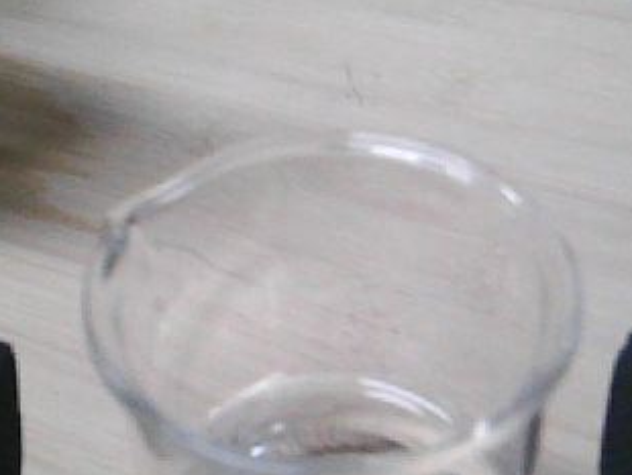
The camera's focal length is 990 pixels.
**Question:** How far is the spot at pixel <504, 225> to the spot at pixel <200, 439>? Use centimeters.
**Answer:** I get 8.0 centimeters.

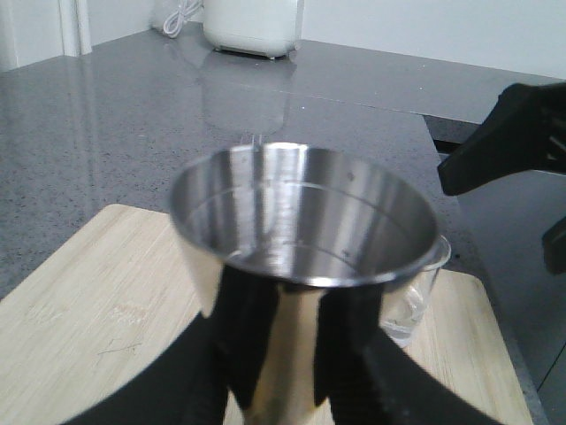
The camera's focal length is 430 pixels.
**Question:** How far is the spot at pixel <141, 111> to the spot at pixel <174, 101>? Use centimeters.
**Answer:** I get 6.6 centimeters.

